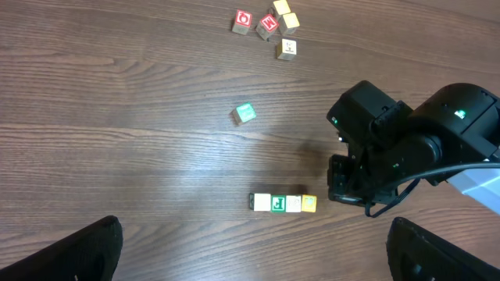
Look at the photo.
(1) To make more packing room between the gripper and the yellow block located at (309,200), which direction should the yellow block located at (309,200) be pushed, as seen from the camera, left or right?
Solution: right
(2) If you push the yellow block located at (309,200) sideways from its right side, as seen from the camera, does it move toward the gripper or away from the gripper?
Solution: toward the gripper
